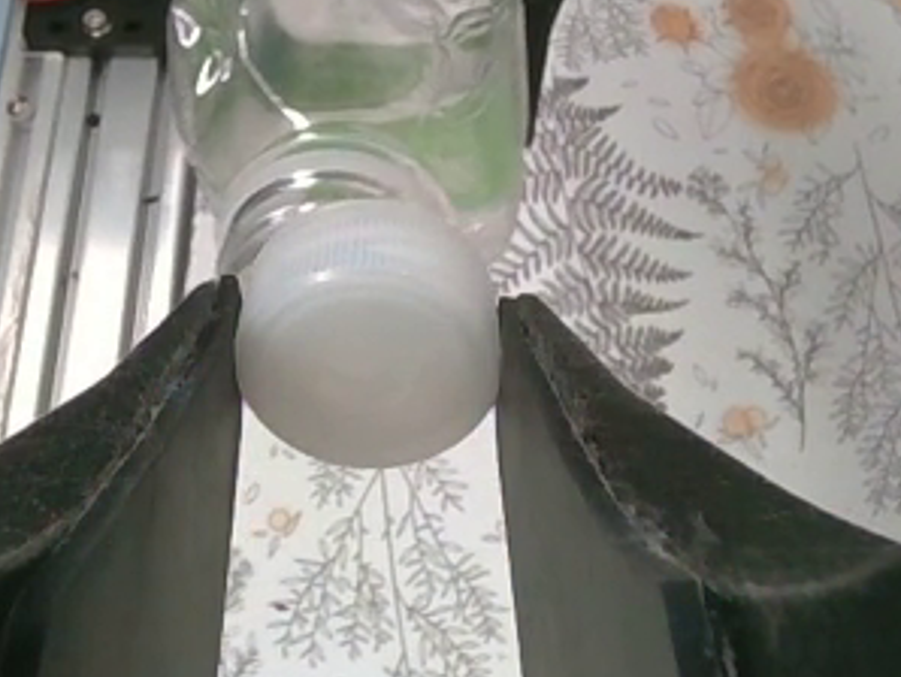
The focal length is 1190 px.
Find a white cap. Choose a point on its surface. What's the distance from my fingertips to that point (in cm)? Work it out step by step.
Where the fingertips would meet: at (369, 317), depth ≈ 14.9 cm
White cap: at (367, 333), depth ≈ 13.5 cm
Ahead = object depth - fingertip depth = 13.5 - 14.9 = -1.4 cm
Right of the fingertips ≈ 0.0 cm
Down from the fingertips ≈ 0.0 cm
Total distance = √(ahead² + right² + down²) = √((-1.4)² + 0.0² + 0.0²) = 1.4 cm
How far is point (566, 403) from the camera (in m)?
0.103
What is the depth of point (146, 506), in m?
0.086
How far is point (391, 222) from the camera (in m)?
0.138
